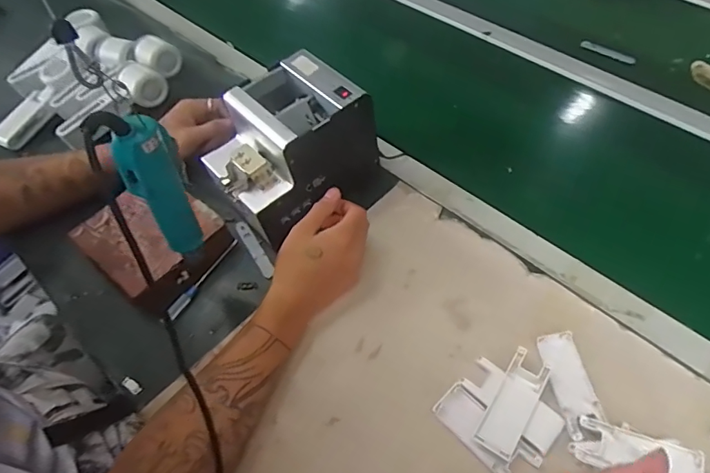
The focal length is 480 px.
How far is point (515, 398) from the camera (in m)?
0.468
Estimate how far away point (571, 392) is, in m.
0.490
